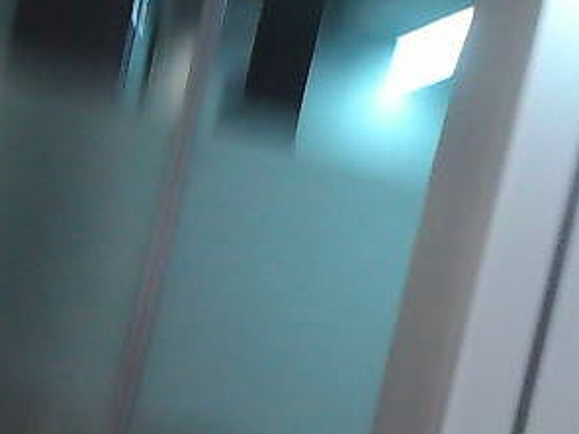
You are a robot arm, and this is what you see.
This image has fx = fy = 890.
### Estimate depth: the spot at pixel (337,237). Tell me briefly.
In this image, the depth of the spot at pixel (337,237) is roughly 2731 mm.

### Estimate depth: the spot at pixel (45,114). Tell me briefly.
In this image, the depth of the spot at pixel (45,114) is roughly 2764 mm.

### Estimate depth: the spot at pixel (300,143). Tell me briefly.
In this image, the depth of the spot at pixel (300,143) is roughly 2791 mm.

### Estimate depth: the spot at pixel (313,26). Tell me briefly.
In this image, the depth of the spot at pixel (313,26) is roughly 2777 mm.

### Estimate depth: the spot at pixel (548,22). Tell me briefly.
In this image, the depth of the spot at pixel (548,22) is roughly 282 mm.

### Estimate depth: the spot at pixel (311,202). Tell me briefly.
In this image, the depth of the spot at pixel (311,202) is roughly 2725 mm.

